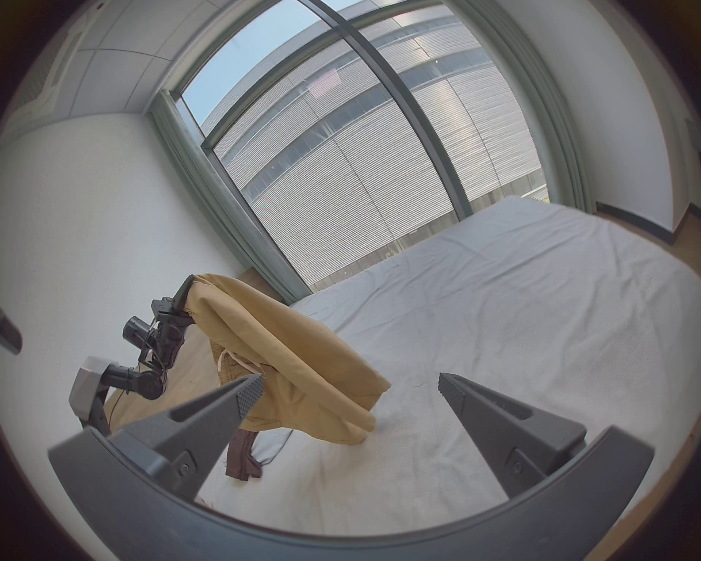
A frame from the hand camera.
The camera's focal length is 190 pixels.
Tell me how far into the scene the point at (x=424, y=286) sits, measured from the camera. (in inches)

Looks like 30.4in.

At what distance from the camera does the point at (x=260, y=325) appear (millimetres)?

Depth: 306mm.

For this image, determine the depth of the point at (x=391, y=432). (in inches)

Maybe 14.2in.

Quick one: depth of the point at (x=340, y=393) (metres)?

Looks like 0.329m.

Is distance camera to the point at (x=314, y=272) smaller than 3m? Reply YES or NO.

YES

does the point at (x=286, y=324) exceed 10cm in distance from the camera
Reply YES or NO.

YES

